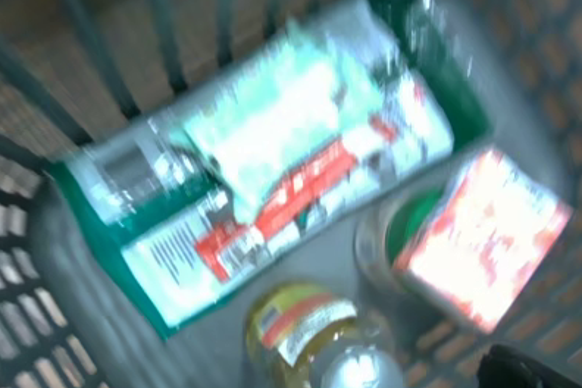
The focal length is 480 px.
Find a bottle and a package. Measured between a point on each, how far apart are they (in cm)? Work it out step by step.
Bottle: at (321, 343), depth ≈ 19.1 cm
Package: at (488, 234), depth ≈ 23.2 cm
Gap across the image ≈ 9.8 cm
Depth gap = 23.2 − 19.1 = 4.1 cm
Straight-line distance = √(gap across the image² + depth gap²) = √(9.8² + 4.1²) = 10.6 cm
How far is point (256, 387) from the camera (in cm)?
32.5
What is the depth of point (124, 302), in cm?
32.5
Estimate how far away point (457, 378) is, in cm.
26.6
